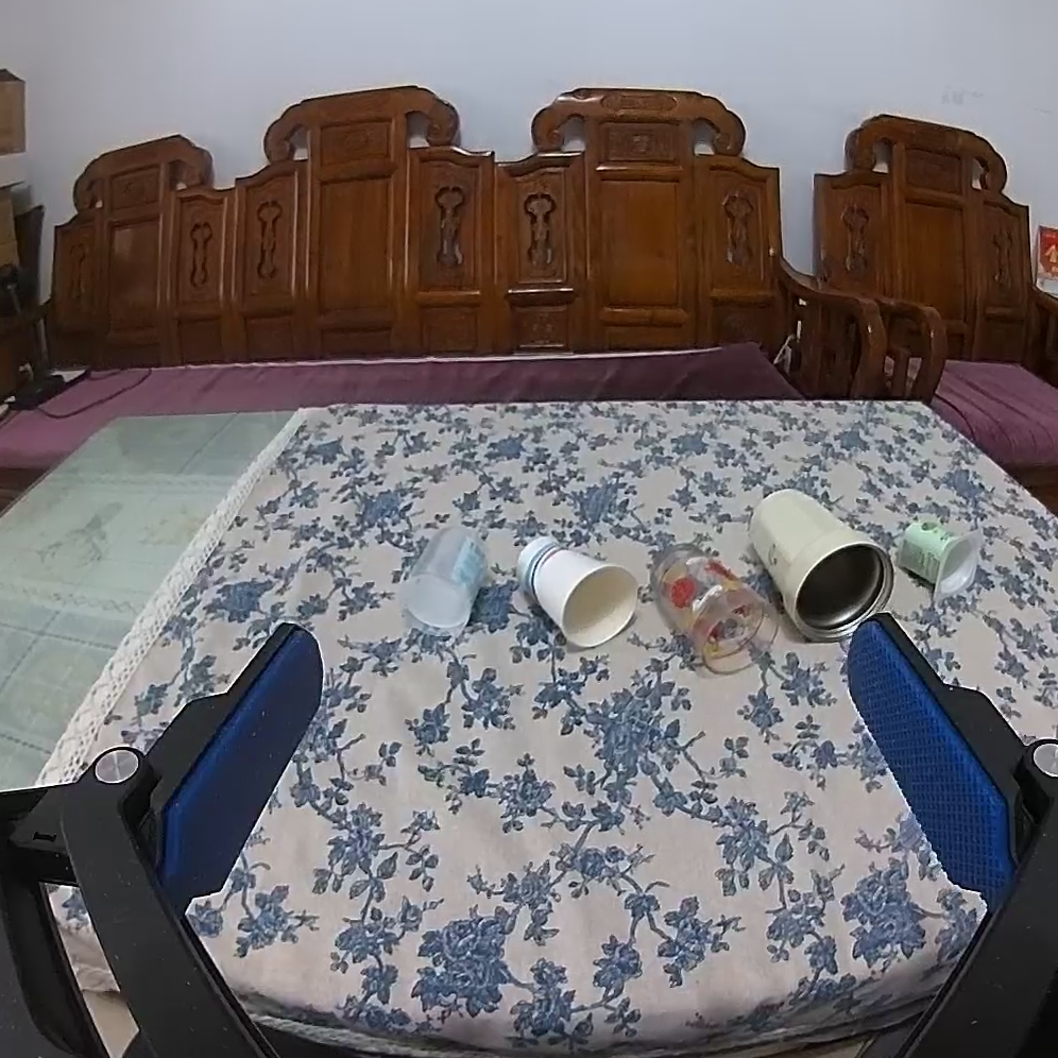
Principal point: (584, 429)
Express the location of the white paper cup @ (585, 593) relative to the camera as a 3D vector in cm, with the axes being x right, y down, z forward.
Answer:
(-0.1, 11.5, 48.1)
